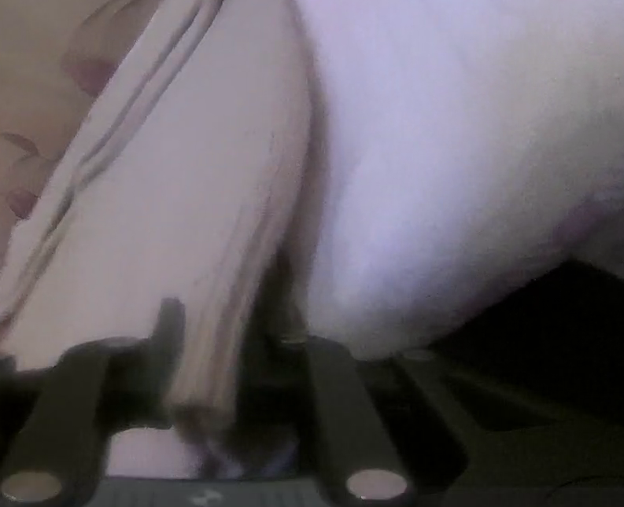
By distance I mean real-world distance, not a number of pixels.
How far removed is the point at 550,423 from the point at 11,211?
906 mm

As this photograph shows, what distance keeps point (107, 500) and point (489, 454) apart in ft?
0.144

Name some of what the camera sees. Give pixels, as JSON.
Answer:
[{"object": "garment", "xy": [165, 154]}]

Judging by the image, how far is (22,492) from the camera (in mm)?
53

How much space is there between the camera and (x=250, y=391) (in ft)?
0.297

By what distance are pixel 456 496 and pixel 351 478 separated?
0.012 m

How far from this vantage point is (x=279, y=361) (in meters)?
0.095

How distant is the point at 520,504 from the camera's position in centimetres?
5.7

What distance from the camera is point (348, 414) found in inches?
2.97

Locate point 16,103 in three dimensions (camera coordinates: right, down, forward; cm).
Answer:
(-39.3, -19.6, 68.7)

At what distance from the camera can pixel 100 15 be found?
25.30 inches

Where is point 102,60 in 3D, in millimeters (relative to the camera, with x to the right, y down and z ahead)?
(-267, -247, 686)

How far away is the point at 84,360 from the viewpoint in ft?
0.272

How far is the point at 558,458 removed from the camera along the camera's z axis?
64 millimetres
